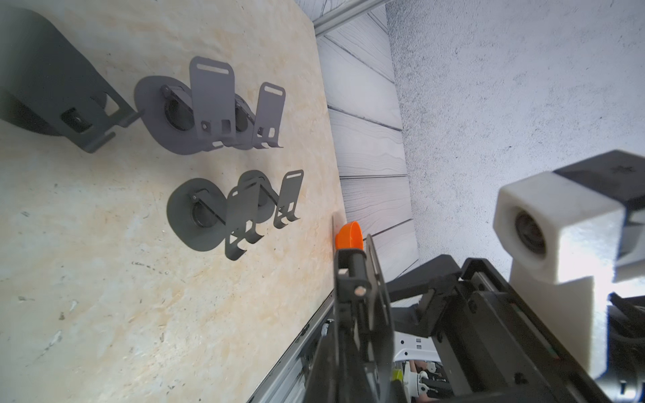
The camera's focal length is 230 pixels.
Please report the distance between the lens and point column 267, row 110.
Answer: Close to 32.0 cm.
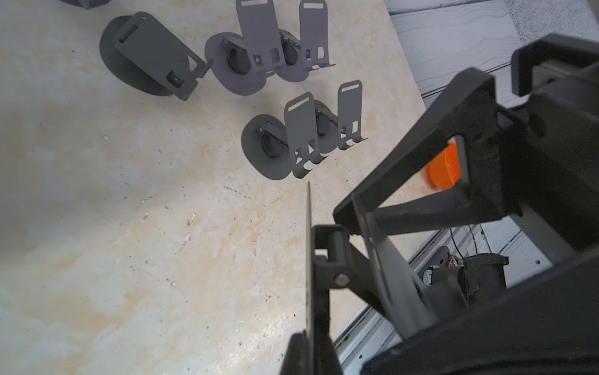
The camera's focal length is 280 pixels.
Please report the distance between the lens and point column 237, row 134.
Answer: Close to 34.2 cm.
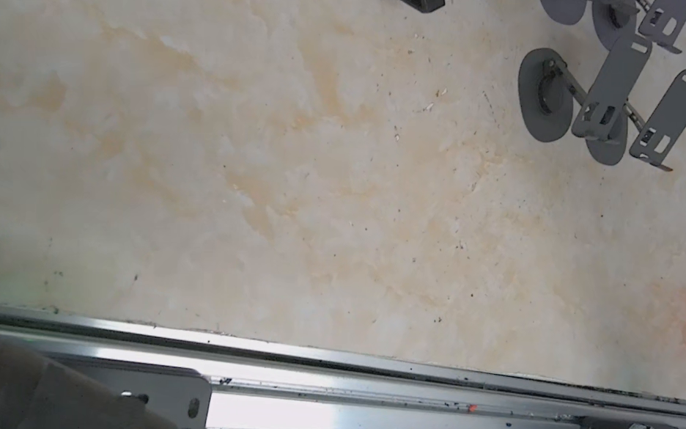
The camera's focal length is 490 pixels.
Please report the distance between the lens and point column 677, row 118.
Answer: Close to 50.0 cm.
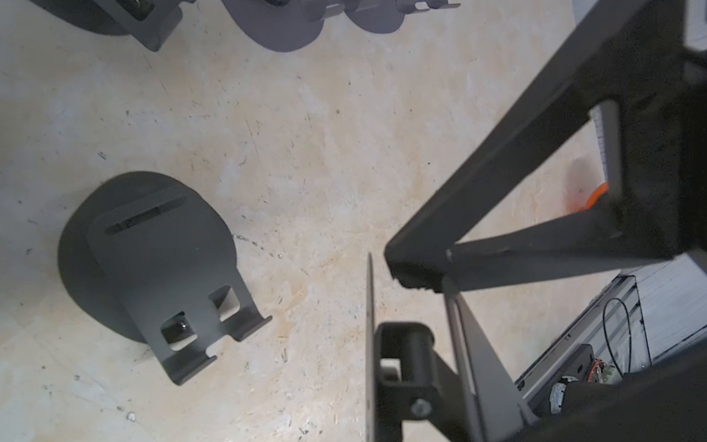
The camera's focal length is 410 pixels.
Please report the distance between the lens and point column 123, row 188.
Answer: Close to 21.6 cm.
